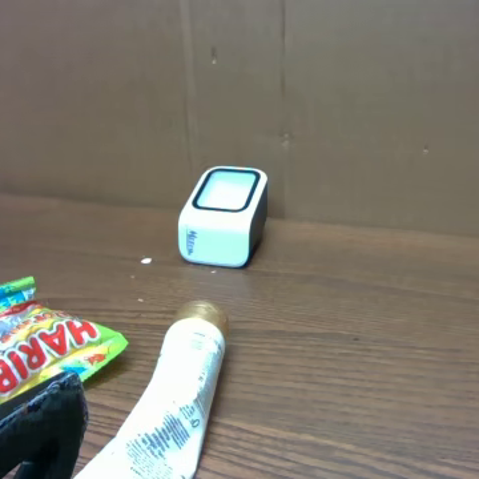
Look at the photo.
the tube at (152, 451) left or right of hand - Left.
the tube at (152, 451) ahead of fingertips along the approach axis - 10.2 centimetres.
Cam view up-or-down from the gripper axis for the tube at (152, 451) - Down.
